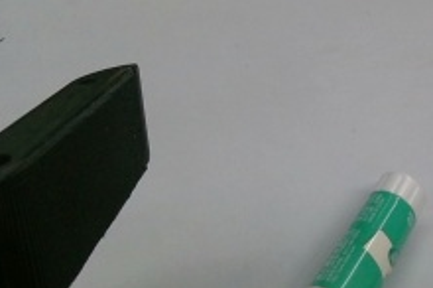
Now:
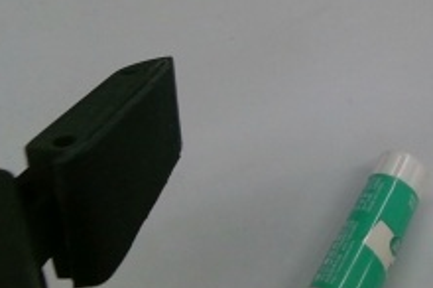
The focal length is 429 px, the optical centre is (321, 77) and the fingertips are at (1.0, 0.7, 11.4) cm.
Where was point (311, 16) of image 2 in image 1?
[321, 56]
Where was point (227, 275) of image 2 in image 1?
[225, 276]
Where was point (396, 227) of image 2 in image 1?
[395, 240]
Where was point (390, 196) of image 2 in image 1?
[392, 210]
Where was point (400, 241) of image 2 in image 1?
[398, 253]
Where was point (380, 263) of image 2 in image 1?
[379, 270]
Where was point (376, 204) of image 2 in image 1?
[377, 216]
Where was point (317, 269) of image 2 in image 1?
[319, 270]
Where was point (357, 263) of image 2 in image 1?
[360, 264]
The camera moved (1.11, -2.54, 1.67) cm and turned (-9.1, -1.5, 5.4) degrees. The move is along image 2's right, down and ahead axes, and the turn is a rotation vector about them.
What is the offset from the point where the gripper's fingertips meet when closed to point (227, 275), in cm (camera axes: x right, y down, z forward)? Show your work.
Same point in image 1: (225, 276)
Lens distortion: small
Without the rotation = (225, 276) rotated by (9.1, 1.5, -5.4) degrees = (257, 205)
Parallax in y = 205 - 275 = -70 px
Pixels from centre = 205 - 77 = 128 px
Depth = (focal length × move down - pixels from centre × move ahead) / parallax = (429 × (-2.54) - 128 × 1.67) / (-70) = (-1089.66 - 213.76) / (-70) = -1303.42 / (-70) = 18.6 cm
Right of the camera = (x - centre x) × depth / focal length = (227 - 321) × 18.6 / 429 = -4.1 cm
Down from the camera = (y - centre y) × depth / focal length = (275 - 77) × 18.6 / 429 = 8.6 cm
From the fingertips = (right, down, depth) - fingertips = (-4.1, 8.6, 18.6) - (1.0, 0.7, 11.4) = (-5.1, 7.9, 7.2) cm
If I closed now, would that point be between the fingertips? no
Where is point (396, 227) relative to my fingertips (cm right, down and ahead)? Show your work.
Same point in image 1: (395, 240)
Lens distortion: small
Without the rotation = (395, 240) rotated by (9.1, 1.5, -5.4) degrees = (414, 159)
Parallax in y = 159 - 227 = -68 px
Pixels from centre = 159 - 77 = 82 px
Depth = (focal length × move down - pixels from centre × move ahead) / parallax = (429 × (-2.54) - 82 × 1.67) / (-68) = (-1089.66 - 136.94) / (-68) = -1226.6 / (-68) = 18.0 cm
Right of the camera = (x - centre x) × depth / focal length = (396 - 321) × 18.0 / 429 = 3.1 cm
Down from the camera = (y - centre y) × depth / focal length = (227 - 77) × 18.0 / 429 = 6.3 cm
From the fingertips = (right, down, depth) - fingertips = (3.1, 6.3, 18.0) - (1.0, 0.7, 11.4) = (2.1, 5.6, 6.6) cm
If I closed now, would that point be between the fingertips? no
